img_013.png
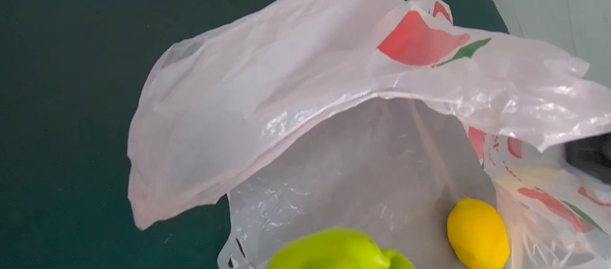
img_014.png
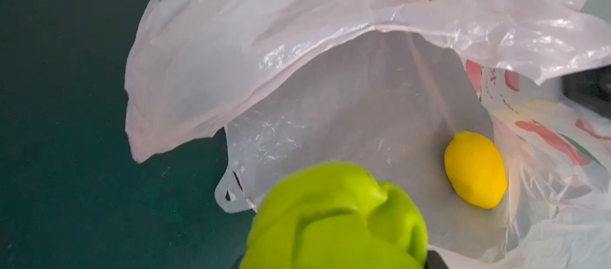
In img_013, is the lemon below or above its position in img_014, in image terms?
below
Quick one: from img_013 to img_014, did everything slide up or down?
up
